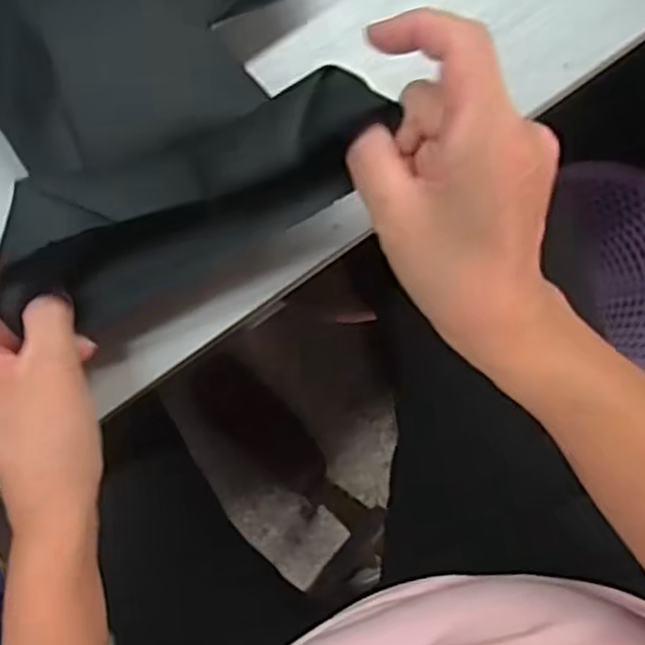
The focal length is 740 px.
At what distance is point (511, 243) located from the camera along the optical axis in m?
0.319

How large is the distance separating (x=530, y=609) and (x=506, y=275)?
200 millimetres

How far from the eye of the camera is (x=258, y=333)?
43.30 inches

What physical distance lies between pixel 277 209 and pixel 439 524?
0.947 ft

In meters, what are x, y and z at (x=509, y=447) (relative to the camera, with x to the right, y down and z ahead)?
(0.111, 0.080, 0.490)

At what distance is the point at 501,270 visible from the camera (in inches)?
12.77

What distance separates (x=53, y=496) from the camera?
1.005ft

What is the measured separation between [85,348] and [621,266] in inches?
31.83

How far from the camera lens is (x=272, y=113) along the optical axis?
324 millimetres

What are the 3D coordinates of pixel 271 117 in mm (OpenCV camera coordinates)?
(-25, -86, 324)

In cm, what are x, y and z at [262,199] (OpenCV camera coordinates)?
(-2.8, -5.2, 32.7)

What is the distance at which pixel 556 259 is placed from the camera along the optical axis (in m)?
1.029

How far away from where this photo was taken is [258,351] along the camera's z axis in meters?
1.102

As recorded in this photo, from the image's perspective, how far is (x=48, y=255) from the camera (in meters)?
0.331

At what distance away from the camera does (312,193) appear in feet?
1.117

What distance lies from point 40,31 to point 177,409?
0.781 meters
